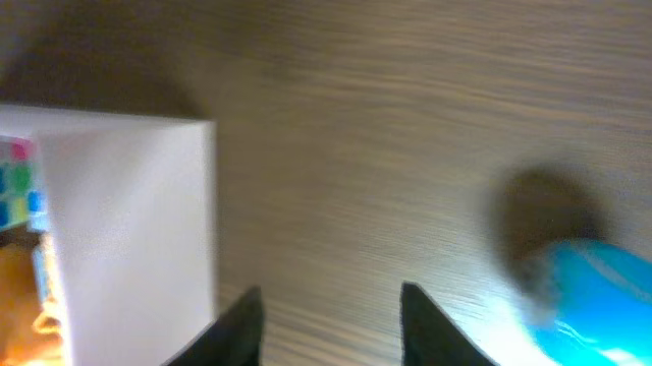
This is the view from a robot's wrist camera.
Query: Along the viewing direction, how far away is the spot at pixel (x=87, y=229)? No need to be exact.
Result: about 5 inches
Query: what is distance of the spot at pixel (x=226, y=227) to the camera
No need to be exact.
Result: about 8 inches
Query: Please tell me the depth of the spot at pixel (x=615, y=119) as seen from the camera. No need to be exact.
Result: about 6 inches
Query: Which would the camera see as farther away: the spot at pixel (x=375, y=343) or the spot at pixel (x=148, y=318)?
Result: the spot at pixel (x=375, y=343)
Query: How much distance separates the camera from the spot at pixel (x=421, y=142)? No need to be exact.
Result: about 7 inches
